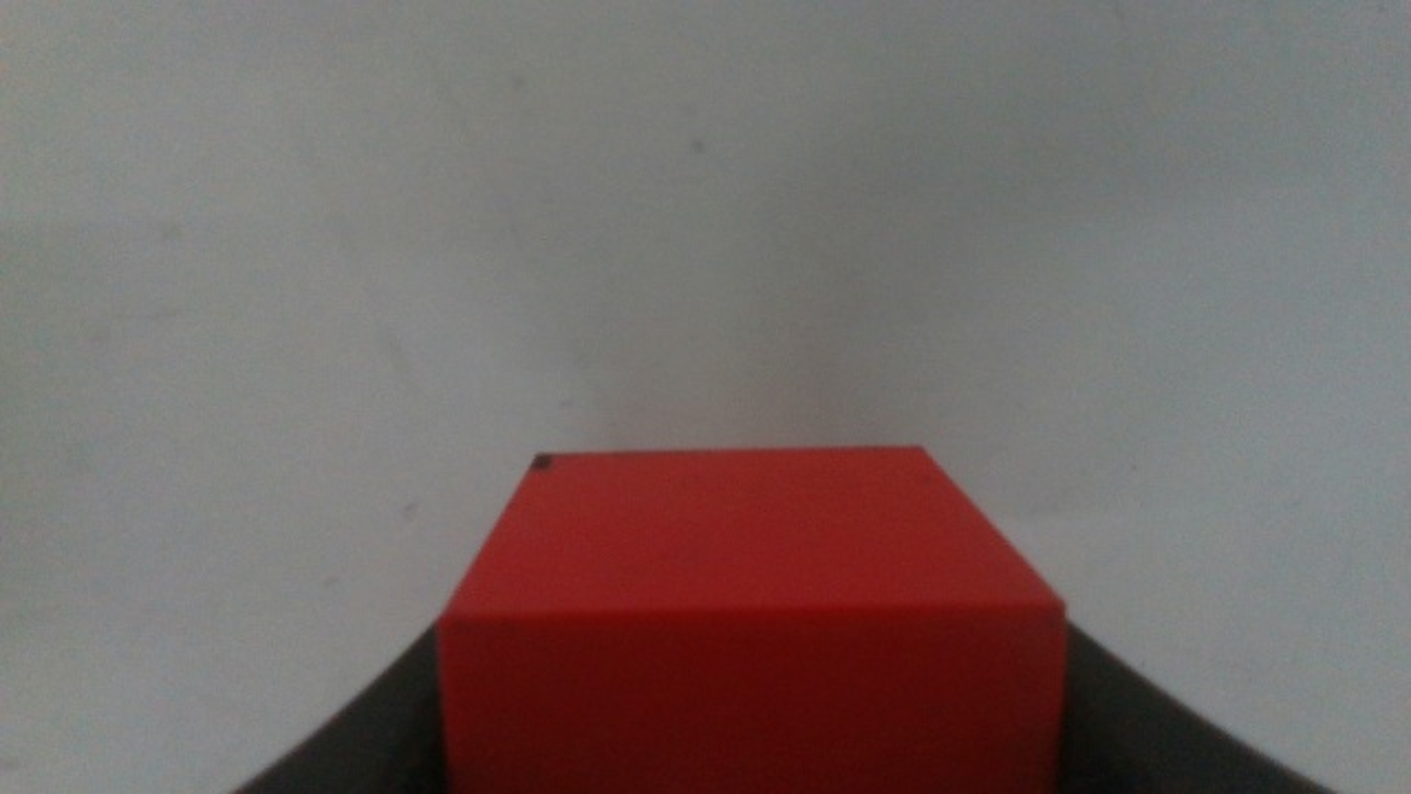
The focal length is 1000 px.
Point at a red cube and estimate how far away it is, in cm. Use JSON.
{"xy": [750, 618], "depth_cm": 9.2}
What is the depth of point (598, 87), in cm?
15.7
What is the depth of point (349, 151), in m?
0.155
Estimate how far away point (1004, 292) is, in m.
0.164
